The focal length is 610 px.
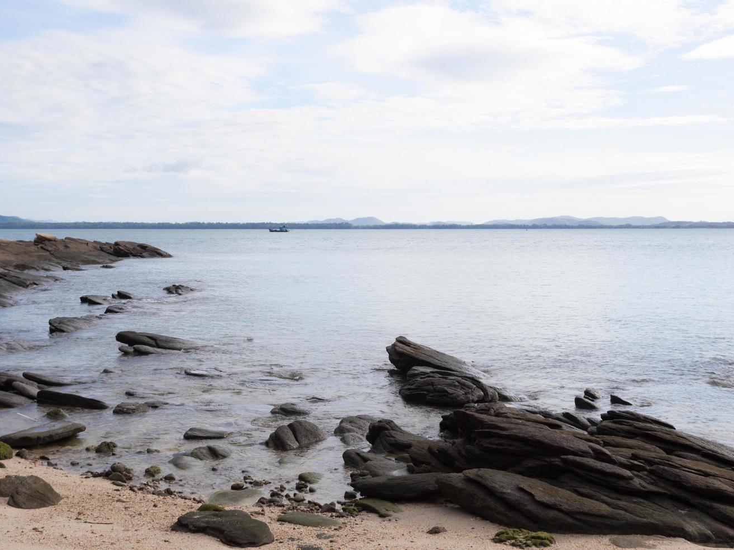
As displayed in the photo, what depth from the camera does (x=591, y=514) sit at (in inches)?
465

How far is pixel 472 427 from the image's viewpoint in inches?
601

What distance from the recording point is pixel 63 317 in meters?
37.8

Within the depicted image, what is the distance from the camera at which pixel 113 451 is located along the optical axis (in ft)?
54.0

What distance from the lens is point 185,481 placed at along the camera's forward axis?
14606mm

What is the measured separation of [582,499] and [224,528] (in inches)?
272

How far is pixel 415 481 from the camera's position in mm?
13619

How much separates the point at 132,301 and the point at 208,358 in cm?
2457

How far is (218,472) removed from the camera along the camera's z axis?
15.2 m

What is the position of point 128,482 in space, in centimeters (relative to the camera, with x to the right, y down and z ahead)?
(-553, 482, 1414)

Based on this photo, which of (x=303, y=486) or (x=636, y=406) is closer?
(x=303, y=486)

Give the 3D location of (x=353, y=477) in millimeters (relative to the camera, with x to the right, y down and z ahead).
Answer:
(-328, 4912, 14808)

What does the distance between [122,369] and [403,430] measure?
50.3ft

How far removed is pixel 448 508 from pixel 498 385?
12.6 m

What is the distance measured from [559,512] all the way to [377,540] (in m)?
3.63

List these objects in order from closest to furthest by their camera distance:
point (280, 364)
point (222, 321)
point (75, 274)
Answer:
point (280, 364) < point (222, 321) < point (75, 274)

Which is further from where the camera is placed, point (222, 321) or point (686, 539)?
point (222, 321)

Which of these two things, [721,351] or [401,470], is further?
[721,351]

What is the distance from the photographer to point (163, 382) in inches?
989

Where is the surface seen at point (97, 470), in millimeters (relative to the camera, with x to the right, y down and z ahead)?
(-6645, 4826, 14993)

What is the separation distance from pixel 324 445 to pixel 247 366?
11.4 metres

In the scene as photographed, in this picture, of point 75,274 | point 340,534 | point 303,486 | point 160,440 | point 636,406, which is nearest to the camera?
point 340,534

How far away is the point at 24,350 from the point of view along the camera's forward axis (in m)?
31.2
